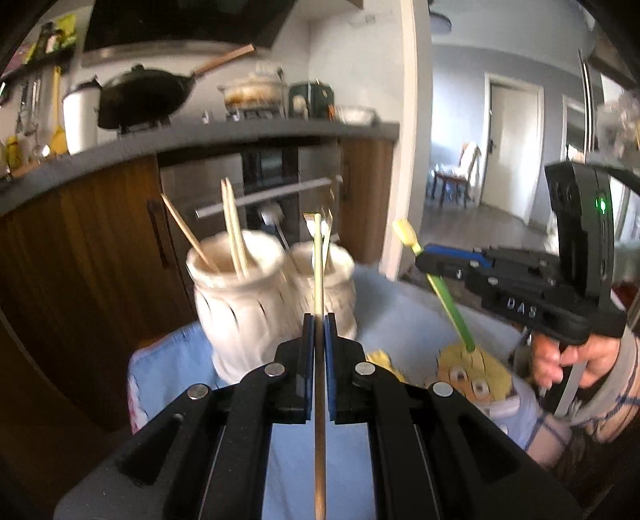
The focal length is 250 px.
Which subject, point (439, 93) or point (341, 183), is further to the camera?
point (439, 93)

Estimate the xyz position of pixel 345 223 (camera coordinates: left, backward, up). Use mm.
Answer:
(-111, -956, 155)

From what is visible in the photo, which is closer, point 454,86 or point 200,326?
point 200,326

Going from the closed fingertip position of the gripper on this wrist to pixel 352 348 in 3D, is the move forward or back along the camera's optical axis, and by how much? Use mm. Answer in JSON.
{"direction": "back", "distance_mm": 36}

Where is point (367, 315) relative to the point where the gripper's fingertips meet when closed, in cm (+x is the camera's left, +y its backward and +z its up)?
(-7.5, -22.6, -4.5)

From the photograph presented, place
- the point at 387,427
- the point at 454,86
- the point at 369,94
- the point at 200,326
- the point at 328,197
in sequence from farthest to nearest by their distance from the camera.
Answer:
the point at 454,86 > the point at 369,94 > the point at 328,197 > the point at 200,326 > the point at 387,427

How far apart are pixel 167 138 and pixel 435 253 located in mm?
470

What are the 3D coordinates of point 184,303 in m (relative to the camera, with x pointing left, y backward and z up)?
(0.324, -0.535, -0.099)

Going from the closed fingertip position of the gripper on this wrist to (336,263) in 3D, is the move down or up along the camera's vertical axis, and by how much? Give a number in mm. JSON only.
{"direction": "up", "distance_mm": 34}

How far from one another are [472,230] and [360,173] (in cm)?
186.8

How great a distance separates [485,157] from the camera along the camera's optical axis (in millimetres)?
2623

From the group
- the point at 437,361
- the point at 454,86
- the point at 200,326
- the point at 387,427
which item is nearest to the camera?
the point at 387,427

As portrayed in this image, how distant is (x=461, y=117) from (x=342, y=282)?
3.68 metres

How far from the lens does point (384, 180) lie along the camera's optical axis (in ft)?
3.59

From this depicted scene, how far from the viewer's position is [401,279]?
4.477ft

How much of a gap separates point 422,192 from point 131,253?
1346mm

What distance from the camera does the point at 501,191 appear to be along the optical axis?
280.8 cm

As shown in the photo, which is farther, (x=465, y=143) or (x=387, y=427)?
(x=465, y=143)

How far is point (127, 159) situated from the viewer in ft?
1.03

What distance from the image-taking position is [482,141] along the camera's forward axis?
2.52 meters

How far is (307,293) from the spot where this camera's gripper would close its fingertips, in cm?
10.7

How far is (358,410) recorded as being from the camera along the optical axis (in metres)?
0.06

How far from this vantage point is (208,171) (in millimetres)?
479

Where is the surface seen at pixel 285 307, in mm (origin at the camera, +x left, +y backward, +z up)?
(28, -214, -39)

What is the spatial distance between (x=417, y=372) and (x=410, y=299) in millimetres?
148

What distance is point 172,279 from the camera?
19.40 inches

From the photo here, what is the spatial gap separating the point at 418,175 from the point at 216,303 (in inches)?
48.44
